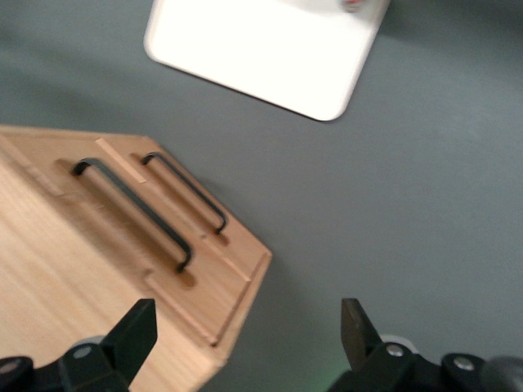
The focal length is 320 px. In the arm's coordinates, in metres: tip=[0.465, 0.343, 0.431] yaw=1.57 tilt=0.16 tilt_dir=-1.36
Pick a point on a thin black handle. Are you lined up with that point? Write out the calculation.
Thin black handle: at (86, 162)
Spot straight below the gripper: (298, 186)
Offset right in the image ≈ -0.221 m
Offset up in the image ≈ 0.063 m
Image right, in the arm's axes = (cos(yaw), sin(yaw)) = (cos(1.57), sin(1.57)) = (0.001, 1.000)
Image up, in the arm's axes = (-sin(yaw), cos(yaw)) = (-1.000, 0.001)
Move = offset right × image right + offset up × image up = -0.221 × (0.001, 1.000) + 0.063 × (-1.000, 0.001) = (-0.063, -0.221) m
Goal = tip + move = (0.465, 0.343) + (-0.063, -0.221) = (0.402, 0.122) m
Length of the move = √((-0.063)² + (-0.221)²) = 0.230 m
Lined up (within 0.02 m)? 0.230 ≥ 0.02, so no
